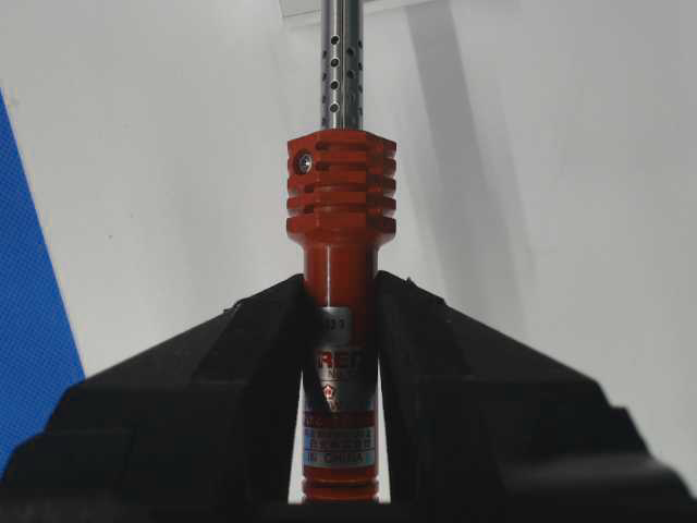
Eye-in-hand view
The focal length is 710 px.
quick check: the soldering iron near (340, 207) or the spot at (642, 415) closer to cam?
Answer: From the camera's viewpoint, the closer of the soldering iron near (340, 207) and the spot at (642, 415) is the soldering iron near (340, 207).
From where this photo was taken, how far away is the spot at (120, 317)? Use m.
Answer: In this image, the depth of the spot at (120, 317) is roughly 0.215 m.
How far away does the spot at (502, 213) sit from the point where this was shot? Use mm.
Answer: The spot at (502, 213) is at a depth of 213 mm.
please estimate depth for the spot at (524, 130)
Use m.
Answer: In this image, the depth of the spot at (524, 130) is roughly 0.210 m.
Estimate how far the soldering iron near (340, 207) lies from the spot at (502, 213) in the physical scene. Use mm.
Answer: A string stretched from the spot at (502, 213) to the soldering iron near (340, 207) would measure 80 mm.
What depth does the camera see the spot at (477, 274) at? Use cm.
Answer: The camera sees the spot at (477, 274) at a depth of 21.6 cm.
